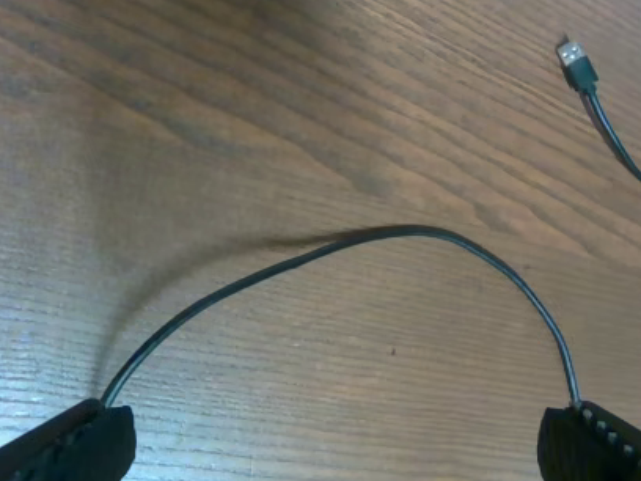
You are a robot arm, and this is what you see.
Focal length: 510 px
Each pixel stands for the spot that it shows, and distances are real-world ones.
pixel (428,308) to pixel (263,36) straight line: 16.6cm
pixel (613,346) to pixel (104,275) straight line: 32.6cm
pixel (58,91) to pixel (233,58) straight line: 7.6cm
